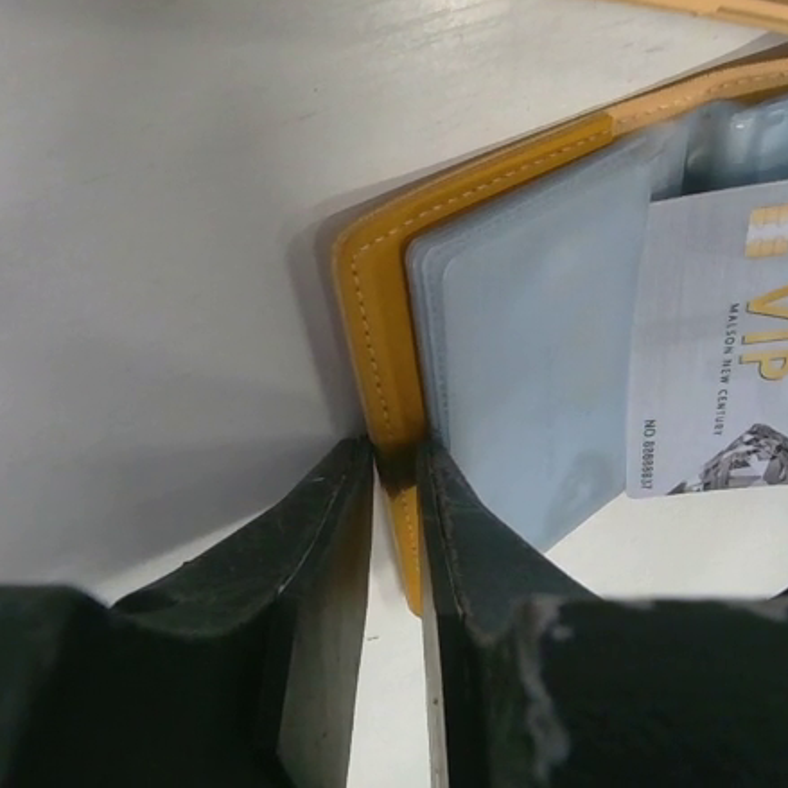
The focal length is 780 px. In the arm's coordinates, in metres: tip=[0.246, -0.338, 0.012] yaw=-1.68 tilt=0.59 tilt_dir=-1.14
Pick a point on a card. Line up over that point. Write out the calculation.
Card: pixel (770, 257)
Where the gripper would land: (395, 452)
Gap right in the image ≈ 0.075 m
Gap up in the image ≈ 0.029 m
Image right, in the arm's axes = (cos(yaw), sin(yaw)) = (cos(-1.68), sin(-1.68)) = (-0.109, -0.994)
Image up, in the arm's axes = (-sin(yaw), cos(yaw)) = (0.994, -0.109)
Move = gap right * image right + gap up * image up = 0.075 * (-0.109, -0.994) + 0.029 * (0.994, -0.109) = (0.021, -0.078) m
Goal = tip + move = (0.246, -0.338) + (0.021, -0.078) = (0.267, -0.416) m
Distance to move = sqrt(0.021^2 + (-0.078)^2) = 0.081 m
Lined up already (within 0.02 m)? 0.081 >= 0.02, so no
